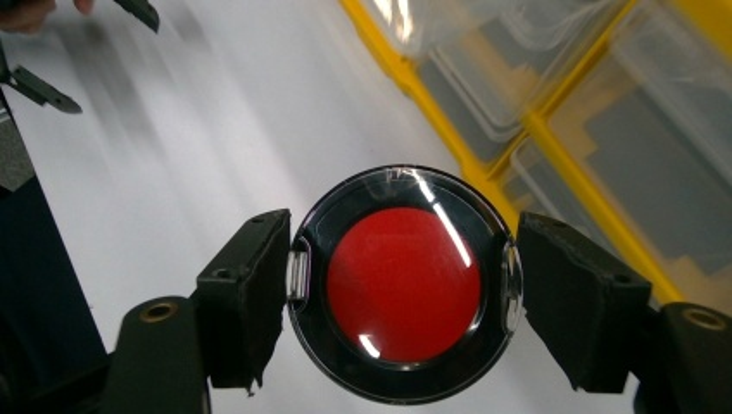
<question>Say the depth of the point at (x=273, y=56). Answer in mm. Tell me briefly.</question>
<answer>The range from the camera to the point at (x=273, y=56) is 348 mm.</answer>
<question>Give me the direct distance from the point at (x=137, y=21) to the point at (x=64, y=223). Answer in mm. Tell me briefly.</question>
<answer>The distance of the point at (x=137, y=21) from the point at (x=64, y=223) is about 205 mm.</answer>
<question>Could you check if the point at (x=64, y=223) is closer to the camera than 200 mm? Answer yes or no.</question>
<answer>no</answer>
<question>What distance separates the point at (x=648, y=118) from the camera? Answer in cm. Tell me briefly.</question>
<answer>In this image, the depth of the point at (x=648, y=118) is roughly 14.1 cm.</answer>
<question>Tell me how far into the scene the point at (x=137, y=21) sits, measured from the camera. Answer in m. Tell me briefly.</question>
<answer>From where the picture was taken, the point at (x=137, y=21) is about 0.365 m away.</answer>
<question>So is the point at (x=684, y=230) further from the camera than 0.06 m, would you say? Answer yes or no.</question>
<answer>yes</answer>
